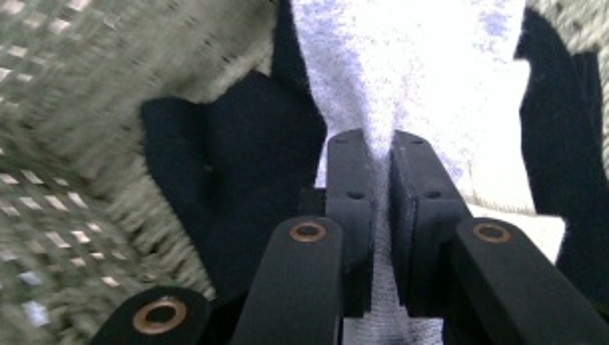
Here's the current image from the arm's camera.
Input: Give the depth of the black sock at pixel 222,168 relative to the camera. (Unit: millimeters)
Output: 147 mm from the camera.
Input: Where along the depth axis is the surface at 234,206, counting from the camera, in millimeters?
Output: I'd say 145 mm.
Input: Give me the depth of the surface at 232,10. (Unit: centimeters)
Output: Roughly 17.1 cm from the viewpoint.
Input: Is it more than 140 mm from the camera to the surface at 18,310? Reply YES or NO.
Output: NO
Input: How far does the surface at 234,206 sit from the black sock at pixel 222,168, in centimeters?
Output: Just about 1.3 cm.
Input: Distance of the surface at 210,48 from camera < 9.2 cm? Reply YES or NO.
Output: NO
